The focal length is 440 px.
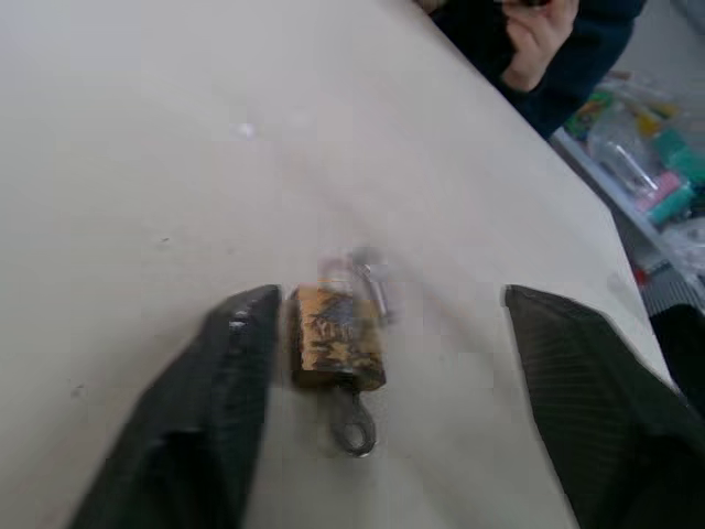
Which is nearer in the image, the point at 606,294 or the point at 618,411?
the point at 618,411

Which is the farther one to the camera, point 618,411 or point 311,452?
point 311,452

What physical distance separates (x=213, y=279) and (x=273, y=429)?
3.8 centimetres

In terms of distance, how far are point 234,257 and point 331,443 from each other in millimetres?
51

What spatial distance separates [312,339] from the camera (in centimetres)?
10.0

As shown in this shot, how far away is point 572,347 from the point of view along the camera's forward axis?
2.89 inches

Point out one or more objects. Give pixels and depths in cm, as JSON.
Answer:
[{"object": "brass padlock", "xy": [333, 336], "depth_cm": 10.4}]

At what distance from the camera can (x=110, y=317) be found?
8.2 centimetres

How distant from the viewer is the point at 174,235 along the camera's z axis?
10.4cm

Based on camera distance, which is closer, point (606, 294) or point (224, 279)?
point (224, 279)

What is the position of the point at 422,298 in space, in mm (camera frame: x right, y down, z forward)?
(24, 11, 152)

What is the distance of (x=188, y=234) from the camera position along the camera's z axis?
0.107 meters

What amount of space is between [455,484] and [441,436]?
0.012 meters

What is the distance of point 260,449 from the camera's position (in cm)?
8.2

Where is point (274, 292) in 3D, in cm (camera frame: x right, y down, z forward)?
(-1.9, 0.7, 10.8)

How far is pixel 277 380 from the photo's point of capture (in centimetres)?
9.6

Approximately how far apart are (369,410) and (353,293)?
3.6 cm

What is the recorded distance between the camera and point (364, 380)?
10.1 centimetres
